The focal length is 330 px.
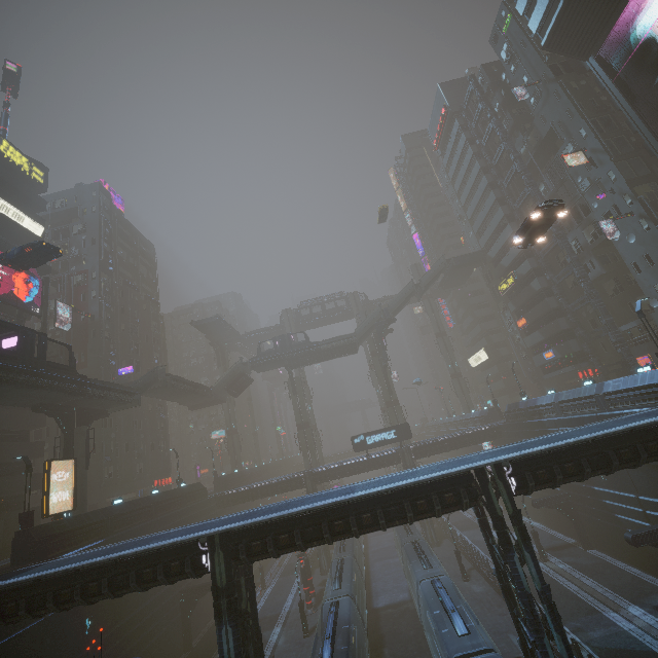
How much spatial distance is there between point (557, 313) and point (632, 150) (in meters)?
18.6

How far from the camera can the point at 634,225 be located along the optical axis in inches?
1265

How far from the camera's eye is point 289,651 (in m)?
26.6

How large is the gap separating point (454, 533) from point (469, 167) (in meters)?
54.5

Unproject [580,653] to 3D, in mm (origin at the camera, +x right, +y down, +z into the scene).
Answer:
(13908, 17947, 18203)

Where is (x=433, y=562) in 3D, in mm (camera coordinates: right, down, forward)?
(8326, 18662, 26250)

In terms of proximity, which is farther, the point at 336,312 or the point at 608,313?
the point at 336,312

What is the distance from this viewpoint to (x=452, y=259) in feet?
184

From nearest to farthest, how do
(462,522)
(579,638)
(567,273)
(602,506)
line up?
(579,638), (602,506), (567,273), (462,522)

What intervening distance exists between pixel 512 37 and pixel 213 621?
77375mm

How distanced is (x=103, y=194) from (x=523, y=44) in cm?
6342

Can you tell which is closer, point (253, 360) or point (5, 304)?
point (5, 304)

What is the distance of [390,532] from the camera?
181ft

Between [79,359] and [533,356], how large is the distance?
217 feet

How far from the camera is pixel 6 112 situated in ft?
133

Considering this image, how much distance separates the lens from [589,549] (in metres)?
30.7

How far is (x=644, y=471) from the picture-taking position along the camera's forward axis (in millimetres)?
23078

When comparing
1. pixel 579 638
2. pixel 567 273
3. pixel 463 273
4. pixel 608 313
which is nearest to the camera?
pixel 579 638

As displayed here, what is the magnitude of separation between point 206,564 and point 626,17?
205 feet

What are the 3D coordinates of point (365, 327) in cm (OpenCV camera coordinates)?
(606, -26, 5459)

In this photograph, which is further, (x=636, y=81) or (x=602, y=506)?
(x=636, y=81)

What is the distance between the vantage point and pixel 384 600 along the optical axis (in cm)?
3316

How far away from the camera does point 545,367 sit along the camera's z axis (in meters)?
47.3
